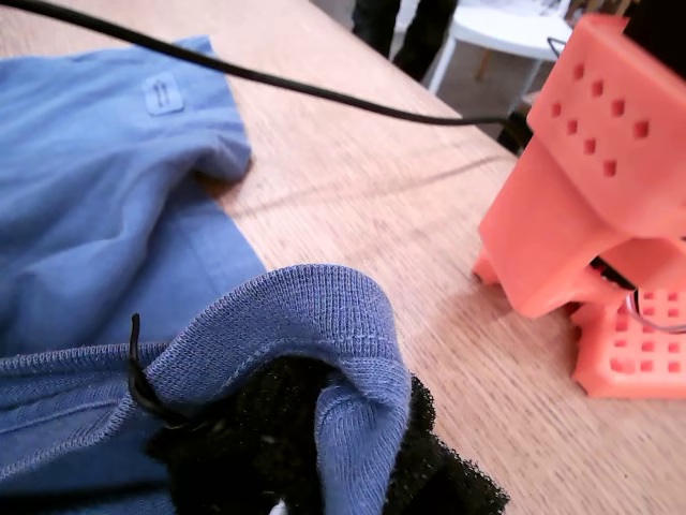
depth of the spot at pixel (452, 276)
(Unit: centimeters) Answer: 17.6 cm
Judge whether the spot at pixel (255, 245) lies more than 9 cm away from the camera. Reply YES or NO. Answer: YES
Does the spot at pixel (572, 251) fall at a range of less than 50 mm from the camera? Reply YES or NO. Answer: NO
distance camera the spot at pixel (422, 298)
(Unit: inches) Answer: 6.5 in
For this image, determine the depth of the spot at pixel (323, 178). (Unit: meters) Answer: 0.213 m
